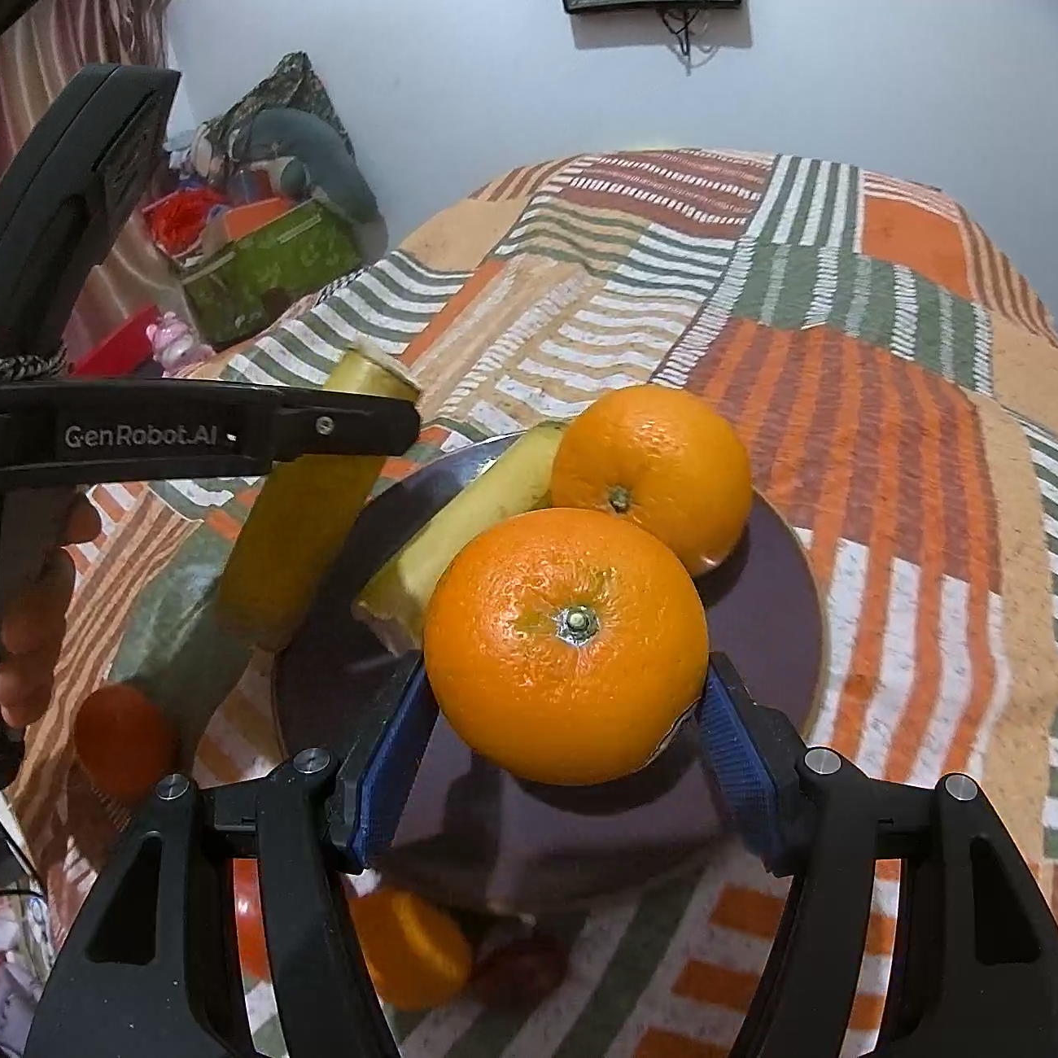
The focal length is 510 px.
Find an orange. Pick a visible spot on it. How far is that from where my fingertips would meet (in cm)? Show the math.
Where the fingertips would meet: at (567, 678), depth ≈ 12.9 cm
Orange: at (566, 633), depth ≈ 9.2 cm
Ahead = object depth − fingertip depth = 9.2 − 12.9 = -3.7 cm
Right of the fingertips ≈ -0.1 cm
Down from the fingertips ≈ -1.9 cm
Total distance = √(ahead² + right² + down²) = √((-3.7)² + (-0.1)² + (-1.9)²) = 4.2 cm
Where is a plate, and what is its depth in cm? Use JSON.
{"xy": [484, 839], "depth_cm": 12.4}
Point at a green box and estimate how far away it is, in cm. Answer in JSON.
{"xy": [281, 262], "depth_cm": 111.9}
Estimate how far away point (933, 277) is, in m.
0.288
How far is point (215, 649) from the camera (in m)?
0.185
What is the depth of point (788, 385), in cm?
24.3
